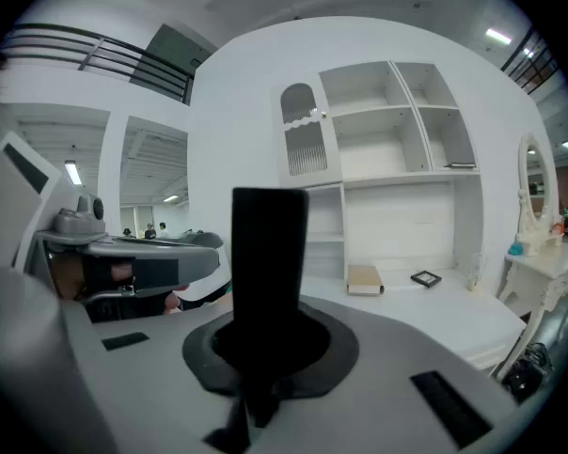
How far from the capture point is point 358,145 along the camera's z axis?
714mm

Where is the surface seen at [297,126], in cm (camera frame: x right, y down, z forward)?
(7.1, -49.7, 61.1)

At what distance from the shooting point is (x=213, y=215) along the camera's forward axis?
1.31m

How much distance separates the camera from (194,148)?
1.37 m

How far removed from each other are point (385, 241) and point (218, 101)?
6.399 feet

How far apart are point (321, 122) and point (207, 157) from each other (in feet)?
4.02

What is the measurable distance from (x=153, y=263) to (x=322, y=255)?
0.89 meters

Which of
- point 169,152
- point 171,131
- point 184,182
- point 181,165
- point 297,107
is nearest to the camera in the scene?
point 297,107

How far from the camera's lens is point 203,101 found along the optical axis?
1.24 meters

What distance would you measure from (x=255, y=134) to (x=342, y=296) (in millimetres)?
1238

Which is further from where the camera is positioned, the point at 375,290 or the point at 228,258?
the point at 228,258

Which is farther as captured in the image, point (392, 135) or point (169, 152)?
point (169, 152)

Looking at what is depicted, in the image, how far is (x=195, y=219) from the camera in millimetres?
1471

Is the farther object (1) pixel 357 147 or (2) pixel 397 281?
(1) pixel 357 147

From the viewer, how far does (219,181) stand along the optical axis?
4.004ft

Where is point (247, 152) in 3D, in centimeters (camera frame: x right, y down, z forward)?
(-28.9, -59.8, 103.8)

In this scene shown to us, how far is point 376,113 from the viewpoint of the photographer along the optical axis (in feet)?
1.58

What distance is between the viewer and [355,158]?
73.7 centimetres

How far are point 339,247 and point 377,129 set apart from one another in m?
0.72

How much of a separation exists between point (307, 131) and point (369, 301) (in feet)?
2.77

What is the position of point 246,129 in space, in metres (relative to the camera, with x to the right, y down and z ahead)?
(-0.303, -0.812, 1.011)

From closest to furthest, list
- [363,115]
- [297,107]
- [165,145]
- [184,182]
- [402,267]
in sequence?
[363,115], [297,107], [402,267], [165,145], [184,182]

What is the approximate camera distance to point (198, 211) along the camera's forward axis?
4.658 ft
